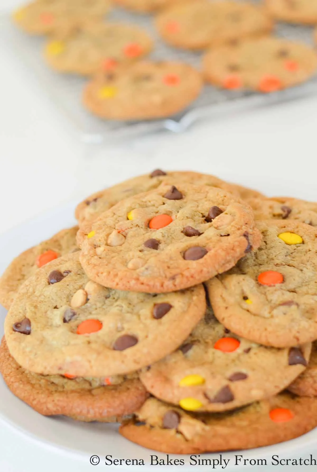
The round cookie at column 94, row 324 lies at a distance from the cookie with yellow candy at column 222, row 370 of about 6.5 cm.
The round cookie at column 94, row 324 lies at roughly 41.5 cm from the camera.
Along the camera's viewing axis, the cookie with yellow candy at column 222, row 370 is 39.6 cm out.
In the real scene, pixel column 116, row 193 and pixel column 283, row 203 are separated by 9.5 cm, point to point.
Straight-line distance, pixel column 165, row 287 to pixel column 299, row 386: 7.6 cm.
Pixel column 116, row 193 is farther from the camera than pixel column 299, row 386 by 10.4 cm.
